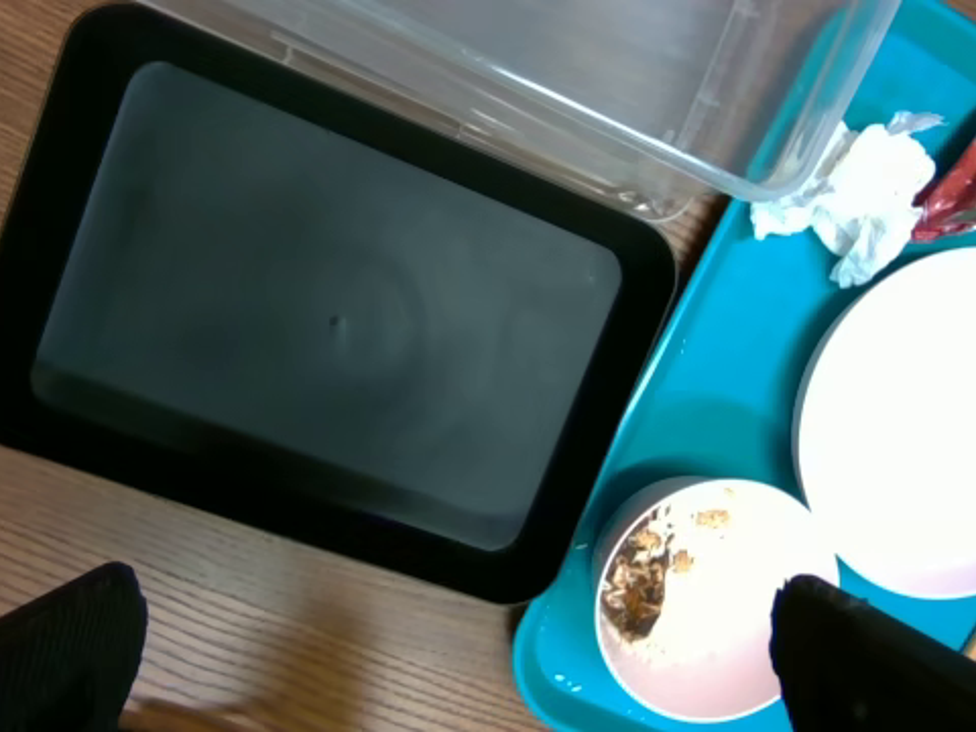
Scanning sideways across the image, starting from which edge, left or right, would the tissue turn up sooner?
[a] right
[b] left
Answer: a
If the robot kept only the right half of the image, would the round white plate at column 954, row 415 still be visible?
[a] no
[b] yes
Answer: b
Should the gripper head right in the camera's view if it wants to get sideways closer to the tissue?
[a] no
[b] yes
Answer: b
